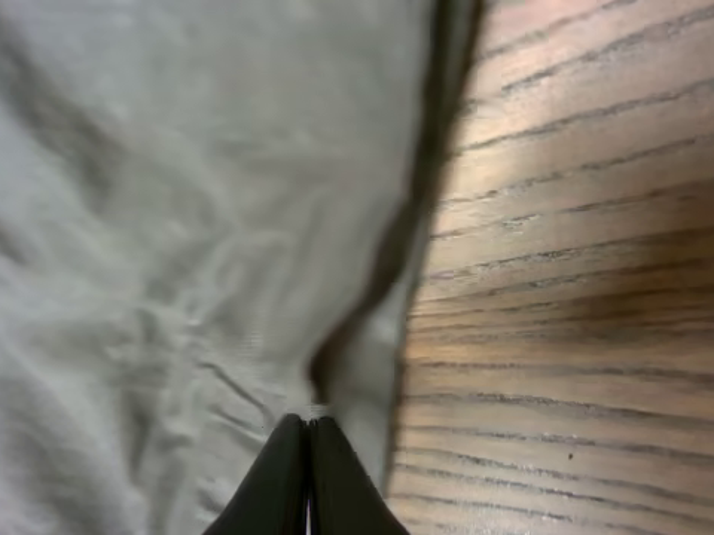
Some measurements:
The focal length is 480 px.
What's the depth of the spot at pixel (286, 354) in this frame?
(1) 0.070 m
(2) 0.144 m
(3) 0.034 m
2
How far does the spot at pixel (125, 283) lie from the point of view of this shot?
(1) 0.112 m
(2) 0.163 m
2
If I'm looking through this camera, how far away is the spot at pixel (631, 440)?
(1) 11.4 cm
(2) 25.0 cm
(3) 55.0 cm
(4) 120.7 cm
1
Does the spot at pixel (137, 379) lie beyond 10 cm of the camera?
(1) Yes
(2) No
1
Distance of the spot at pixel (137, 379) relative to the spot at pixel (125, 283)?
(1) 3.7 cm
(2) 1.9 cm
1
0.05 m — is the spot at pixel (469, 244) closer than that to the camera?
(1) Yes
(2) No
2
